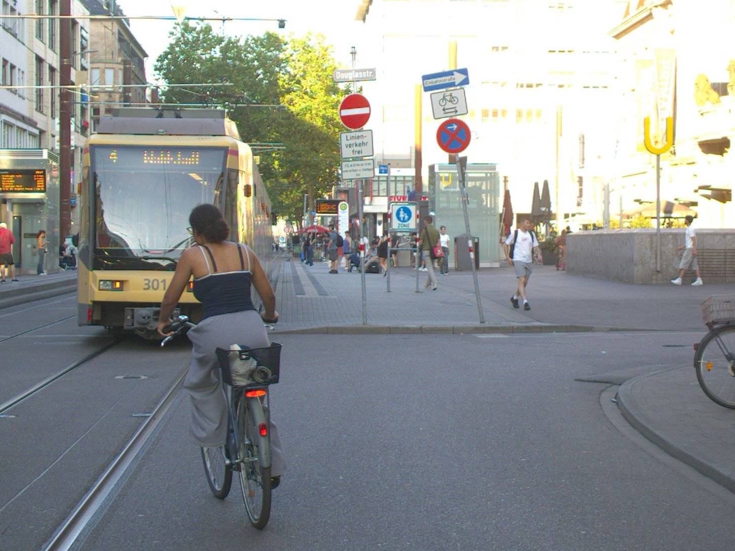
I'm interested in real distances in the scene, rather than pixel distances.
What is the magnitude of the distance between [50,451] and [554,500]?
13.3 feet

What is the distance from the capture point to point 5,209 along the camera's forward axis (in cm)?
5408

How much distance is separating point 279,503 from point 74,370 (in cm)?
1167

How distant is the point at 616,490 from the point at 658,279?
36197 mm

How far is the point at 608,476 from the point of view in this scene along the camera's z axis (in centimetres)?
1146

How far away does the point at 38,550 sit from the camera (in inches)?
335

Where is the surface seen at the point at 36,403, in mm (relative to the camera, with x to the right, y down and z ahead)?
(-3142, 1209, 16365)

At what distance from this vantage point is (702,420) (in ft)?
47.4

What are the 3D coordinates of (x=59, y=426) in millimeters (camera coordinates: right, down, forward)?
(-2527, 1228, 14116)

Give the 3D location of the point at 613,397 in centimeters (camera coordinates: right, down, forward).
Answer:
(247, 122, 1731)

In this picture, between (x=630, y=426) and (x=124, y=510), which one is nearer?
(x=124, y=510)

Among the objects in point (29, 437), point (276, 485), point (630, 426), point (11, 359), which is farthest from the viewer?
point (11, 359)

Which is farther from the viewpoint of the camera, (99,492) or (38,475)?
(38,475)

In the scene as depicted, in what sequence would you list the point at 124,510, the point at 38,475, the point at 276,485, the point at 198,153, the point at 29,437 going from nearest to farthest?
1. the point at 276,485
2. the point at 124,510
3. the point at 38,475
4. the point at 29,437
5. the point at 198,153

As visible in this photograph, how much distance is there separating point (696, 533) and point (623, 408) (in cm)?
686

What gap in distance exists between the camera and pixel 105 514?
987cm

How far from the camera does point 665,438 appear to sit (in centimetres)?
1344

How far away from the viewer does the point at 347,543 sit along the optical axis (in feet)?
28.6

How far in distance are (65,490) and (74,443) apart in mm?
2430

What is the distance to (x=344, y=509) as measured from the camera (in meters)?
9.79

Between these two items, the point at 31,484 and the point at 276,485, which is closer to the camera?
the point at 276,485

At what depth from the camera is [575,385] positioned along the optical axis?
60.1ft

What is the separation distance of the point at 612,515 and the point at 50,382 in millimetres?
10012
